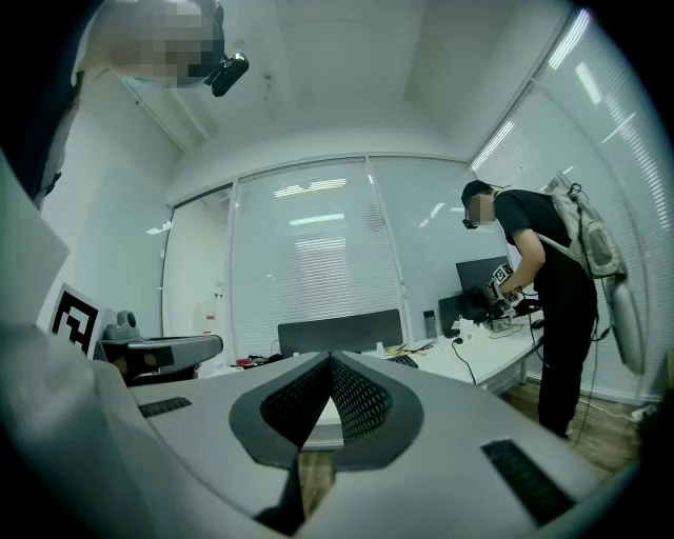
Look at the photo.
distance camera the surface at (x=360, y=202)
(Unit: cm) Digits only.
117.8
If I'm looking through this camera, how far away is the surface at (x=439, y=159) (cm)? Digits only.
123.8
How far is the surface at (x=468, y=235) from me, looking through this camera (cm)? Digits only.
107.6
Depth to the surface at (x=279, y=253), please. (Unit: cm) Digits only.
111.8
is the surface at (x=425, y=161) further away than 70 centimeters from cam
yes
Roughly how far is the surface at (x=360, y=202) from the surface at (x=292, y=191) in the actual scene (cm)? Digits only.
58.2
